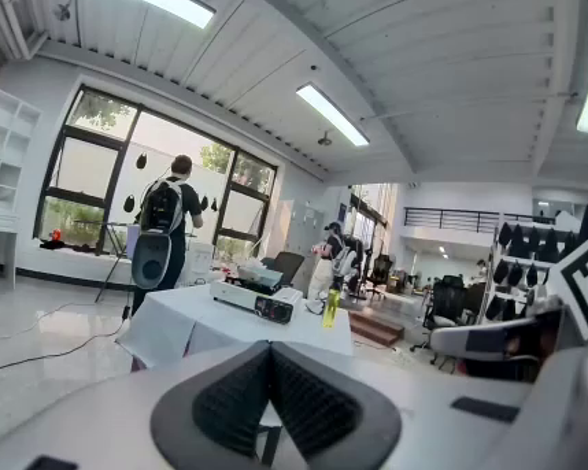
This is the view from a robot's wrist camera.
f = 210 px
Input: Give me the depth of the point at column 91, row 247.
A) 2.0 metres
B) 1.0 metres
Output: A
Input: Determine whether the point at column 84, row 278 is located at a distance greater than 1 metre from the camera.
A) Yes
B) No
Output: A
Input: How far does the camera sit from the point at column 188, row 137?
A) 2.9 metres
B) 5.6 metres
Output: A
Input: The point at column 188, row 137 and the point at column 158, row 74: distance?
A) 1.1 metres
B) 1.8 metres
Output: A
Input: I'd like the distance from the camera to the point at column 158, row 74.
A) 2.0 metres
B) 3.1 metres
C) 4.9 metres
D) 1.3 metres
Output: A
Input: What is the depth value of the point at column 118, row 191?
A) 10.3 metres
B) 2.2 metres
C) 6.2 metres
D) 3.7 metres
Output: B
